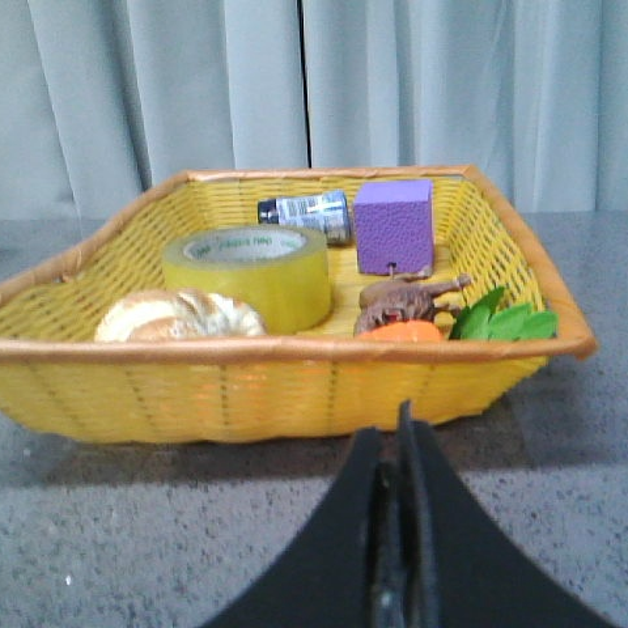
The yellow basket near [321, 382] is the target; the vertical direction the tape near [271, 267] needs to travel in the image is down.
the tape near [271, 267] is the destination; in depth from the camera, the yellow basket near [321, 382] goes farther
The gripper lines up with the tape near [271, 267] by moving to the left.
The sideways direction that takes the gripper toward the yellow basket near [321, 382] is left.
